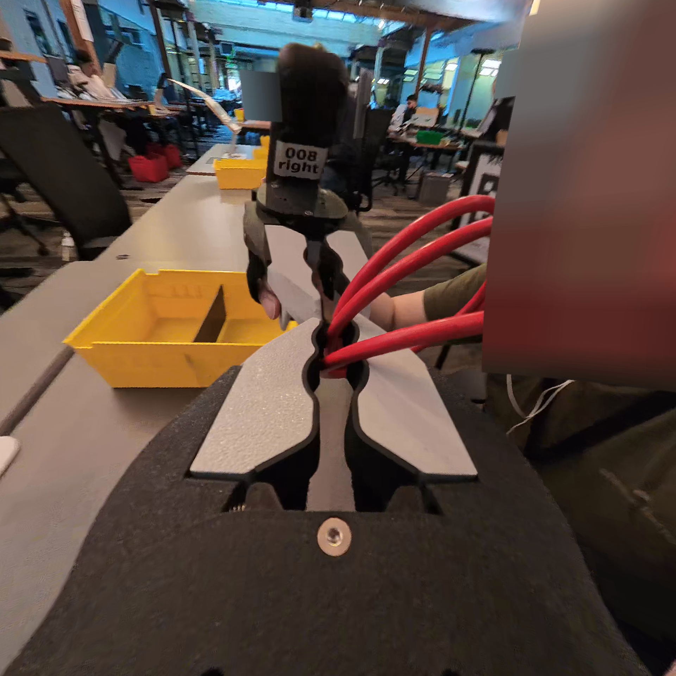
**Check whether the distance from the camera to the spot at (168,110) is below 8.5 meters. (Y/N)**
Y

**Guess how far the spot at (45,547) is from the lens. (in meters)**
Roughly 0.28 meters

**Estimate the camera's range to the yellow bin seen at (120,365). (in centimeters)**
Roughly 40 centimeters

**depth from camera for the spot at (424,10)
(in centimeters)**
Roughly 466 centimeters

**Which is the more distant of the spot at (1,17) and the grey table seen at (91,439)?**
The spot at (1,17)

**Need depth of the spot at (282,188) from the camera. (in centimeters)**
Roughly 23 centimeters

